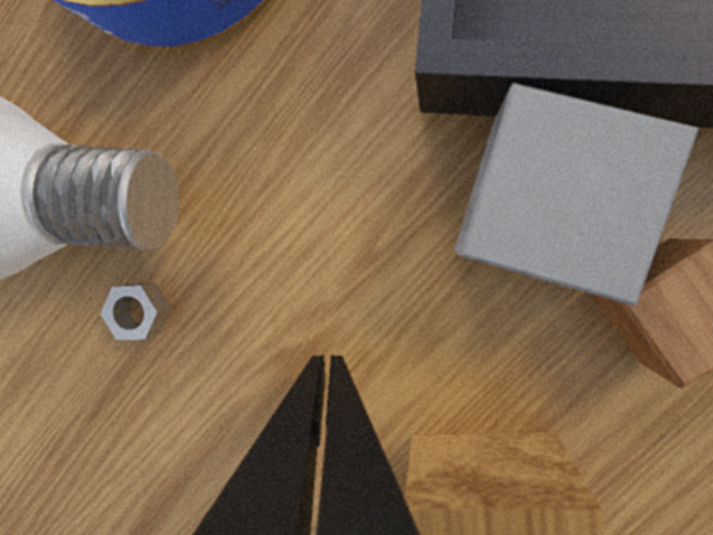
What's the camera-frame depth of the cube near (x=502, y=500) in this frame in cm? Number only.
10.6
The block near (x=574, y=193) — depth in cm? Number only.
9.9
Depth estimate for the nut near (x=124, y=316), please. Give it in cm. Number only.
15.3
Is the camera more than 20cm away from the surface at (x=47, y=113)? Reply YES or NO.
NO
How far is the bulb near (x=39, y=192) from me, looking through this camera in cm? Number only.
11.6
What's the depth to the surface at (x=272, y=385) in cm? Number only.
15.1
